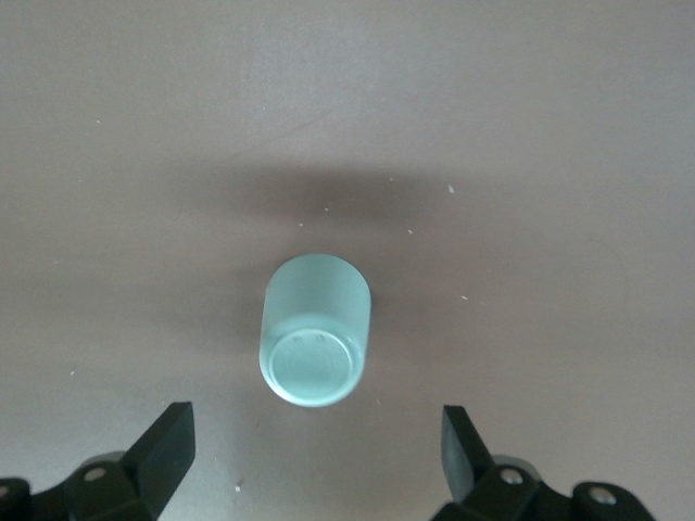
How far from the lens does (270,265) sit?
0.956ft

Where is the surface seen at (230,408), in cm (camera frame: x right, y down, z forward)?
(-9.3, 11.5, 32.8)

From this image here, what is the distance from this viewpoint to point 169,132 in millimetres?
262

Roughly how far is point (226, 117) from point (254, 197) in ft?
0.169

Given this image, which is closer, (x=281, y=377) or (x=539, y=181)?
(x=281, y=377)

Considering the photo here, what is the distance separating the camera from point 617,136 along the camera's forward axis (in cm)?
26.9

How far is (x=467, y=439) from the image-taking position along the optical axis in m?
0.123

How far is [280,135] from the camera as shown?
264mm

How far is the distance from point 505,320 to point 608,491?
220 millimetres

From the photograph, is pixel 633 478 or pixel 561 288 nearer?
pixel 561 288

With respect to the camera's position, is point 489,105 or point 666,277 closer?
point 489,105

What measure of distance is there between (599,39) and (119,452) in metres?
0.453

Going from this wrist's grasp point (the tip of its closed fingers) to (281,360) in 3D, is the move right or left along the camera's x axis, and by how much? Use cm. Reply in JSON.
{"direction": "left", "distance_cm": 2.5}

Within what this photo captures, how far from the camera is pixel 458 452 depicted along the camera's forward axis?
0.403ft

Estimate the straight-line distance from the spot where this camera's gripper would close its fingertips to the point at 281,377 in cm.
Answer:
6.6

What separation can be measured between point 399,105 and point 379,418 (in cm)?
23.4

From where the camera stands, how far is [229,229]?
28.3 cm

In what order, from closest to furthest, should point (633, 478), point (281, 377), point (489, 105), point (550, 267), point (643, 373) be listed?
point (281, 377) → point (489, 105) → point (550, 267) → point (643, 373) → point (633, 478)

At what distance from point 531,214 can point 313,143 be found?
0.153 meters

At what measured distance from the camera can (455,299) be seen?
0.993ft

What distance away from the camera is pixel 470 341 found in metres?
0.314

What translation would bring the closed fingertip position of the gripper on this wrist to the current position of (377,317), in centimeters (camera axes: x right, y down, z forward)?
(3.0, -2.0, 14.2)

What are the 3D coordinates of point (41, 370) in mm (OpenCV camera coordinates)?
(-232, 82, 313)

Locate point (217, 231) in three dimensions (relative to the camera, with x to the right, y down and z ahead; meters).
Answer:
(-0.089, -0.021, 0.283)

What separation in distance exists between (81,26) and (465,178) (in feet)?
0.815

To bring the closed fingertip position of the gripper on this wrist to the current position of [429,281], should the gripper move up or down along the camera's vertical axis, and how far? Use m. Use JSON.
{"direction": "up", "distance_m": 0.046}

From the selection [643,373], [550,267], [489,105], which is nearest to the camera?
[489,105]
